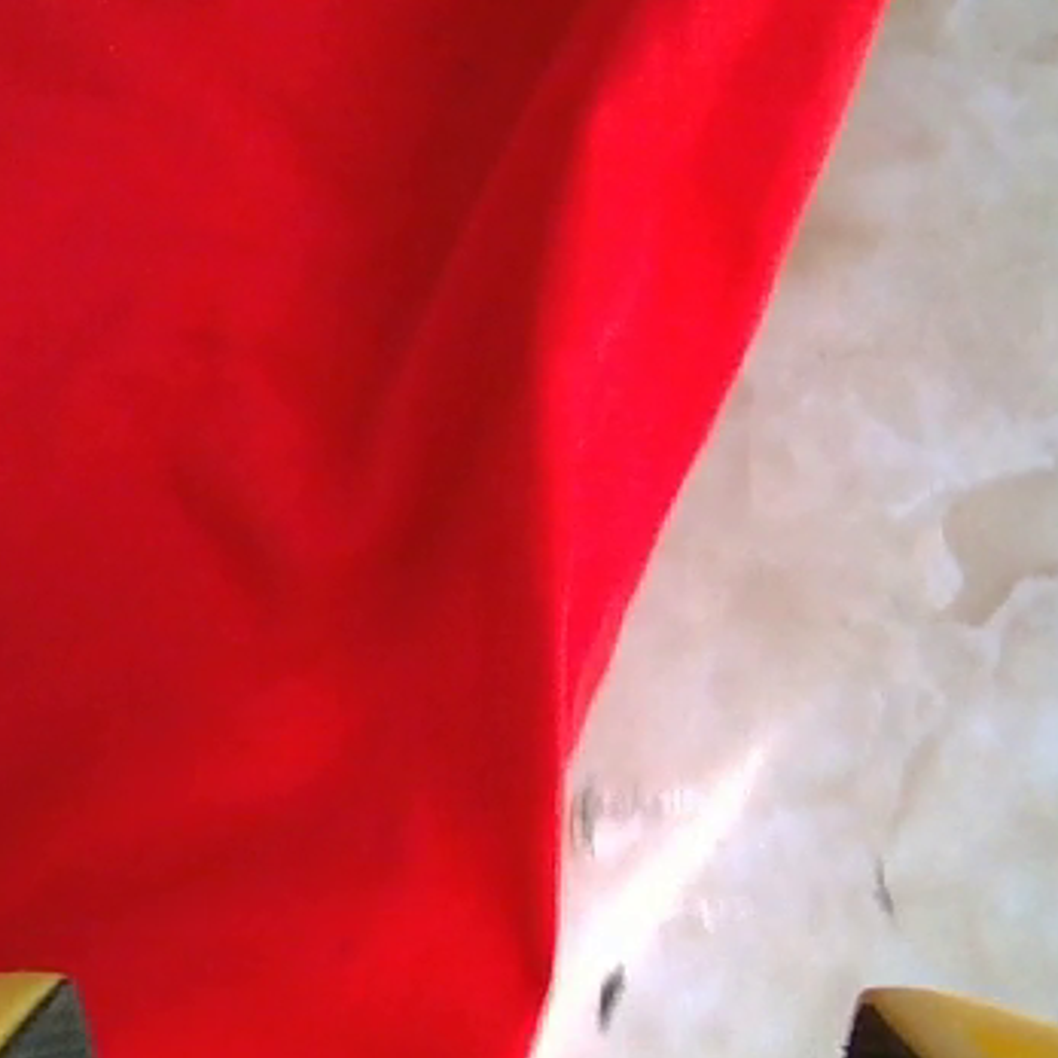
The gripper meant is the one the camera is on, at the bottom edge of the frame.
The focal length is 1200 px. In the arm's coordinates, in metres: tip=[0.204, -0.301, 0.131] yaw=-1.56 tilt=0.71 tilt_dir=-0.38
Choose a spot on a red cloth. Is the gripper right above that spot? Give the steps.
Red cloth: at (126, 333)
Where the gripper would land: (260, 935)
Offset right in the image: about -0.027 m
Offset up in the image: about 0.102 m
Image right, in the arm's axes = (cos(yaw), sin(yaw)) = (cos(-1.56), sin(-1.56)) = (0.011, -1.000)
Image up, in the arm's axes = (-sin(yaw), cos(yaw)) = (1.000, 0.011)
Move = offset right * image right + offset up * image up = -0.027 * (0.011, -1.000) + 0.102 * (1.000, 0.011) = (0.102, 0.028) m
Goal = tip + move = (0.204, -0.301) + (0.102, 0.028) = (0.306, -0.273) m
Length of the move = sqrt(0.102^2 + 0.028^2) = 0.106 m
Lined up (within 0.02 m)? 0.106 >= 0.02, so no
